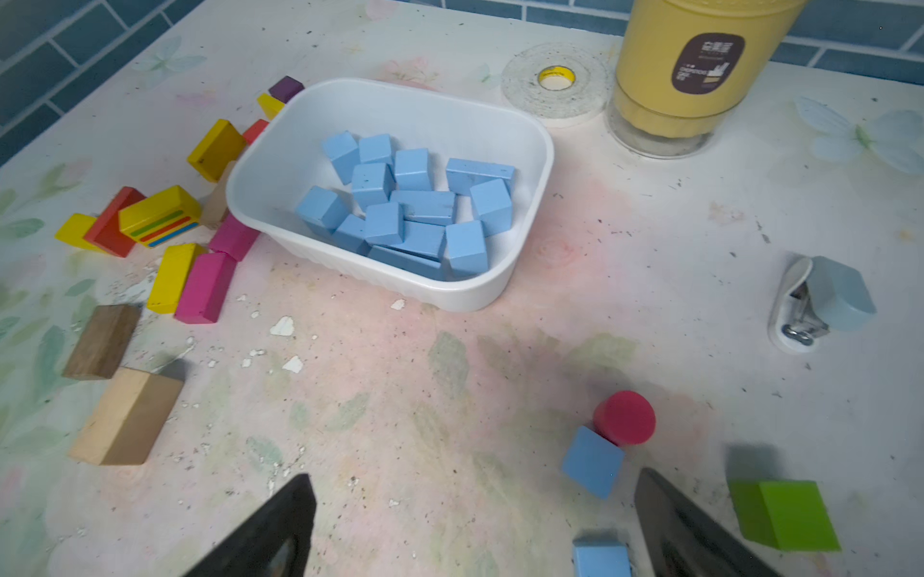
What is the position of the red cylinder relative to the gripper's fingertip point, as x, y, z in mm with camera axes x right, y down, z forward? 97, 17, 105
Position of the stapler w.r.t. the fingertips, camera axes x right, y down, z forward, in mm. 227, -48, 114
